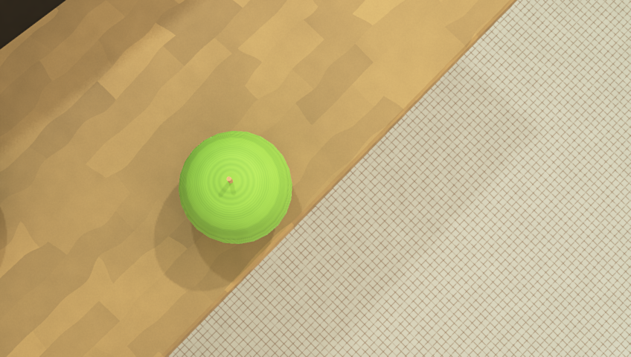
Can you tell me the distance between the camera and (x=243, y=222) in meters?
0.434

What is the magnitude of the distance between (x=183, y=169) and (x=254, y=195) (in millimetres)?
46

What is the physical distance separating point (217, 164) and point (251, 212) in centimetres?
3.2

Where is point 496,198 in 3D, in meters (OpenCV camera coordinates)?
(0.321, 0.035, 1.406)

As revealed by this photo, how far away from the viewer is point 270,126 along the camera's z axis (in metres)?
0.495

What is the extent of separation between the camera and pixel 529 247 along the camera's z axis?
139.5 centimetres

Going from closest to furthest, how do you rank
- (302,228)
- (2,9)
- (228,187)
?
(228,187) < (2,9) < (302,228)

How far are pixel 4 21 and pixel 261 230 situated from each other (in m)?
0.201

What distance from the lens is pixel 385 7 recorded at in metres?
0.505

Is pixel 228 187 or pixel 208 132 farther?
pixel 208 132

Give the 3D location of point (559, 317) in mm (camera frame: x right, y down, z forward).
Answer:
(426, 243, 1381)

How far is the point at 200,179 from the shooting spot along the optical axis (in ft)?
1.421

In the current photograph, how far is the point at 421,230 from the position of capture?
4.586ft

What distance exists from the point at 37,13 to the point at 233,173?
175 millimetres

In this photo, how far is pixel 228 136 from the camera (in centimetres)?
44.4

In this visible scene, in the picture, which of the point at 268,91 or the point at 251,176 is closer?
the point at 251,176

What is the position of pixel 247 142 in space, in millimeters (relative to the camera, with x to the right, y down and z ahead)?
(-38, -20, 441)

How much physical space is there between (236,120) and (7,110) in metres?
0.143

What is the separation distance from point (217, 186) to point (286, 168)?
43 mm

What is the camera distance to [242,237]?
444mm

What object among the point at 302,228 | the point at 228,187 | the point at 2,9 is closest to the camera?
the point at 228,187

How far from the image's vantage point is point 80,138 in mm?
493
